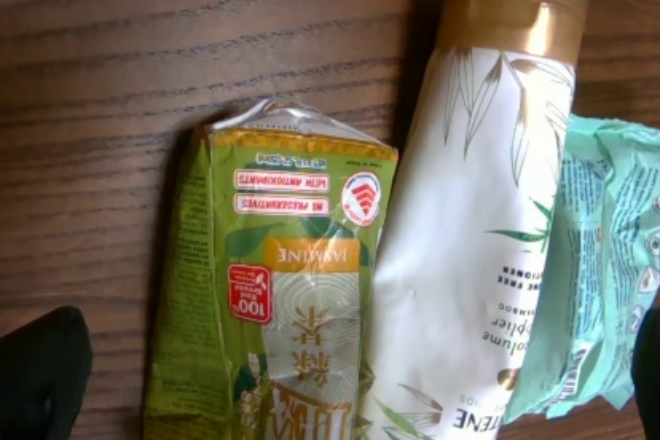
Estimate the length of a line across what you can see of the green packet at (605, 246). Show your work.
True span ≈ 11.7 cm
Opposite edges: (570, 409), (632, 124)
Span in pixels = √((632 - 570)² + (409 - 124)²) = 292 px
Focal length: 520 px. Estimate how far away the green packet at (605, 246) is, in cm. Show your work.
Depth = focal length × true span / span in pixels = 520 × 11.7 / 292 = 20.8 cm
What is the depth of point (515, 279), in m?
0.159
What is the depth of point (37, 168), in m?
0.147
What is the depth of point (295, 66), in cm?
17.9
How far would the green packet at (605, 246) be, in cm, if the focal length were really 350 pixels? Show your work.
Depth = focal length × true span / span in pixels = 350 × 11.7 / 292 = 14.0 cm
